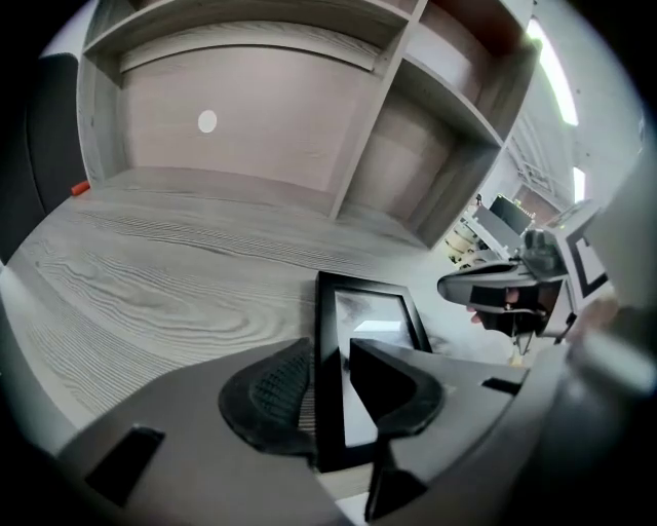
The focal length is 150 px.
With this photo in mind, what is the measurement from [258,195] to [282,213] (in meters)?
0.070

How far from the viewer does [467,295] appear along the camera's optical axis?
122mm

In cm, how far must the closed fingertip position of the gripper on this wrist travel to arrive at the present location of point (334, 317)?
1.5

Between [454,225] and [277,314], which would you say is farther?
[454,225]

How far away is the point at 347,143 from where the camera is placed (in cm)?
27.2

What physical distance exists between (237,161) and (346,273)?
342 mm

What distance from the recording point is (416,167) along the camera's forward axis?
0.309 metres

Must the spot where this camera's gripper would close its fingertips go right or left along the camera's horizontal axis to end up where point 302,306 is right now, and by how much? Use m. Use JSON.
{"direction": "left", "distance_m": 0.030}

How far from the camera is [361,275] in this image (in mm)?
187

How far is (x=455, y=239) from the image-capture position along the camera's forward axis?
1.919 meters

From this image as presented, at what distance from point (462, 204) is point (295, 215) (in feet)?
1.096

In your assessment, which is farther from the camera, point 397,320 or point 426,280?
point 426,280

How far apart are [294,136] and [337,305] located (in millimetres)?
330

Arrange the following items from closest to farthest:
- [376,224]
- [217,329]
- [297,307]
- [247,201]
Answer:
1. [217,329]
2. [297,307]
3. [247,201]
4. [376,224]

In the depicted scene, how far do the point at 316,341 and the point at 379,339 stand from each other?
0.187 feet

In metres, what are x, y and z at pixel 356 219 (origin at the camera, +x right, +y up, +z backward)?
(0.058, 0.086, -0.296)

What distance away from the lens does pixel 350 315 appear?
0.438 ft

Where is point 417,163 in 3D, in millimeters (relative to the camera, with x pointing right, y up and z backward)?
(214, 236, -302)

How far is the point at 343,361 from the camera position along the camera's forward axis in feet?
0.377

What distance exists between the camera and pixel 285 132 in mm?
253

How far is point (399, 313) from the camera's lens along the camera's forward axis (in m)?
0.151

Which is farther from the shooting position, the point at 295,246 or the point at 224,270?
the point at 295,246

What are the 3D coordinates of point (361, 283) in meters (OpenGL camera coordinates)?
(0.036, -0.021, -0.159)

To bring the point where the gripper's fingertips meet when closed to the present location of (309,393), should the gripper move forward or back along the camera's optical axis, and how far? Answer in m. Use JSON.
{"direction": "back", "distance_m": 0.020}

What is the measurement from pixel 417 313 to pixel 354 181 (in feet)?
1.018

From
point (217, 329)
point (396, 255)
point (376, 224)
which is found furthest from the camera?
point (376, 224)

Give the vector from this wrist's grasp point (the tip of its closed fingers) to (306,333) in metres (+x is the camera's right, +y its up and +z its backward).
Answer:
(-0.025, -0.004, -0.008)
